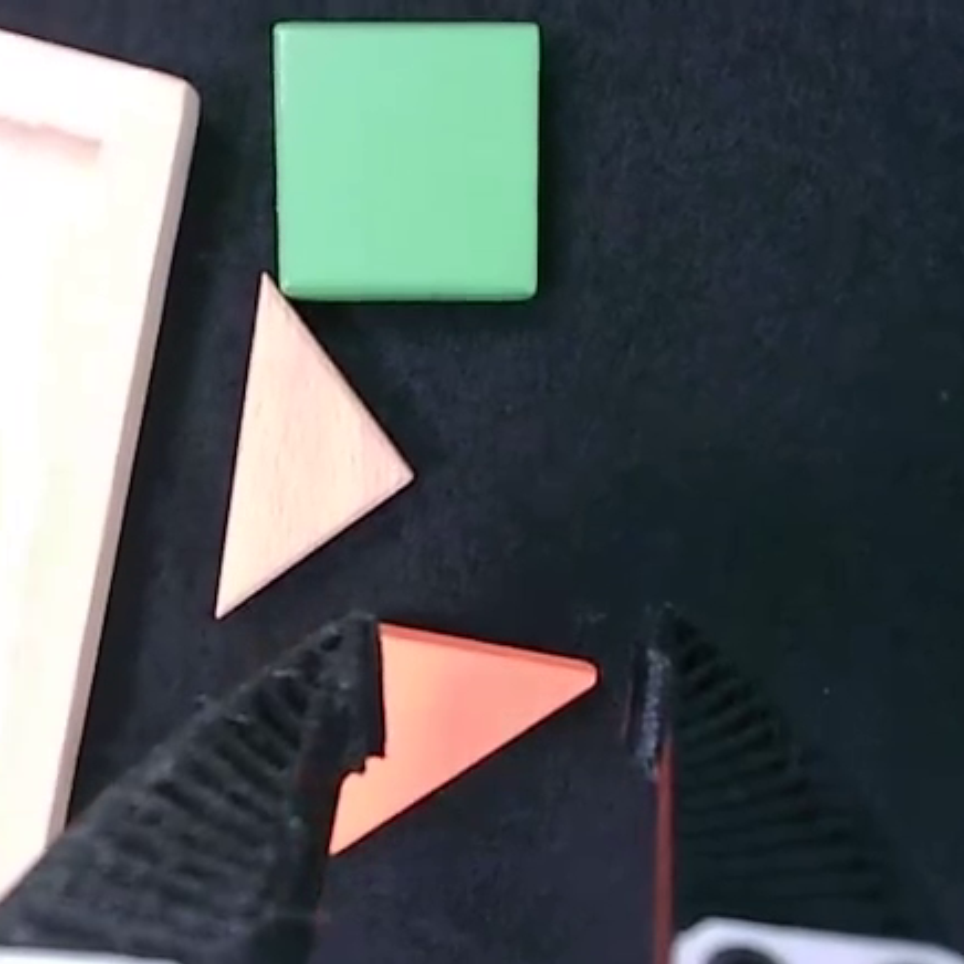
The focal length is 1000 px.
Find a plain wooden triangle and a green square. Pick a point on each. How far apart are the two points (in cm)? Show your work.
Plain wooden triangle: at (301, 454), depth ~ 14.3 cm
Green square: at (407, 162), depth ~ 13.8 cm
Gap in the image plane ~ 4.3 cm
Depth gap = 14.3 - 13.8 = 0.5 cm
Total distance = sqrt(gap in the image plane**2 + depth gap**2) = sqrt(4.3**2 + 0.5**2) = 4.3 cm
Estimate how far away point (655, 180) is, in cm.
14.8
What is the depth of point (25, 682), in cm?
14.6
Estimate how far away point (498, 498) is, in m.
0.153
